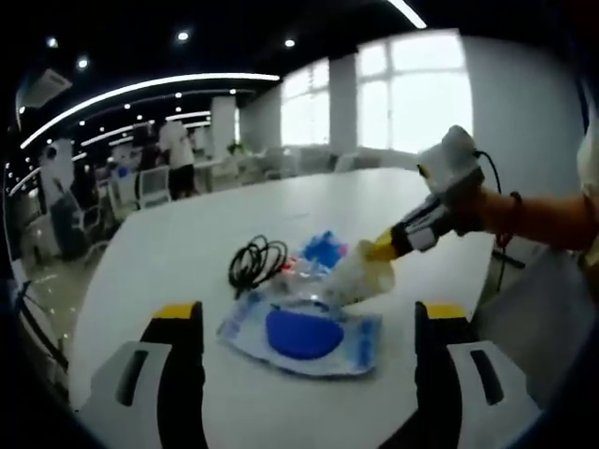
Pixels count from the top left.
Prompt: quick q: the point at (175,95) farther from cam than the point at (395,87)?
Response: yes

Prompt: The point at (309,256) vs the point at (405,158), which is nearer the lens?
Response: the point at (309,256)

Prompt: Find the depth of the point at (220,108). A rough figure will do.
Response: approx. 15 ft

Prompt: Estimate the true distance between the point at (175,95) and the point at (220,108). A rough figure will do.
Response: approx. 5 ft

